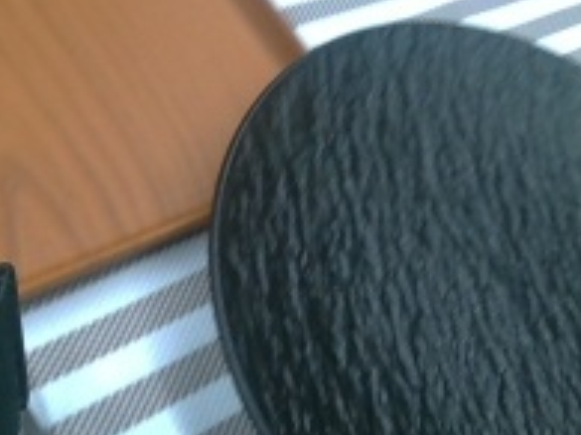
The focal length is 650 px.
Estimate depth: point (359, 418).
About 0.182 meters.
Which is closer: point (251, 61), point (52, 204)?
Point (52, 204).
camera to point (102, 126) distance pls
About 0.225 meters.
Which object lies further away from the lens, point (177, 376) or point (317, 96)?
Point (317, 96).
